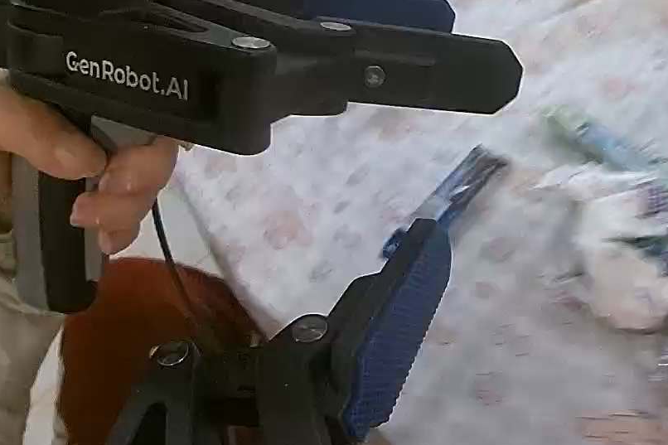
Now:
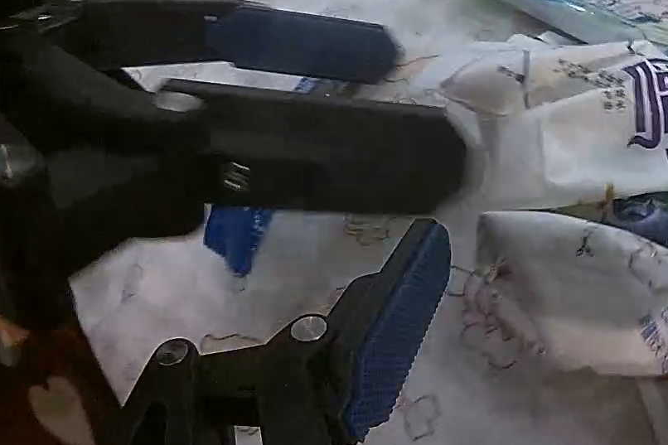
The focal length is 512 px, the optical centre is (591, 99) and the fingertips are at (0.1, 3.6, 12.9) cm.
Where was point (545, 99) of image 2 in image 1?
[593, 198]
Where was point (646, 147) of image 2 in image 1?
[642, 218]
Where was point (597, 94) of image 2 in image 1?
[620, 195]
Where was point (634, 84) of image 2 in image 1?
[640, 192]
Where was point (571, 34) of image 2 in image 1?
[616, 164]
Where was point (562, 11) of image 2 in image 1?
[610, 153]
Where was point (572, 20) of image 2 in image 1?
[615, 158]
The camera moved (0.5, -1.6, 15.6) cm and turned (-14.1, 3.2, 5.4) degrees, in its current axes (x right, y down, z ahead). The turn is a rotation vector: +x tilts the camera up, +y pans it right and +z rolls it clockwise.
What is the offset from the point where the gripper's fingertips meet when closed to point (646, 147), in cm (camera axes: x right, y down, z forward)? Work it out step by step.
Match in image 1: (642, 218)
Lens distortion: too large to triangulate
Depth ≈ 11.1 cm
Right of the camera = (x − centre x) × depth ÷ focal length = (646 − 591) × 11.1 ÷ 512 = 1.2 cm
Down from the camera = (y − centre y) × depth ÷ focal length = (147 − 99) × 11.1 ÷ 512 = 1.0 cm
From the fingertips = (right, down, depth) − fingertips = (1.2, 1.0, 11.1) − (0.1, 3.6, 12.9) = (1.1, -2.6, -1.8) cm
Between the fingers? no
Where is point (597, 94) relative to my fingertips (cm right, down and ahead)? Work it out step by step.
Match in image 1: (620, 195)
Lens distortion: too large to triangulate
Depth ≈ 11.0 cm
Right of the camera = (x − centre x) × depth ÷ focal length = (597 − 591) × 11.0 ÷ 512 = 0.1 cm
Down from the camera = (y − centre y) × depth ÷ focal length = (94 − 99) × 11.0 ÷ 512 = -0.1 cm
From the fingertips = (right, down, depth) − fingertips = (0.1, -0.1, 11.0) − (0.1, 3.6, 12.9) = (0.0, -3.7, -1.9) cm
Between the fingers? no
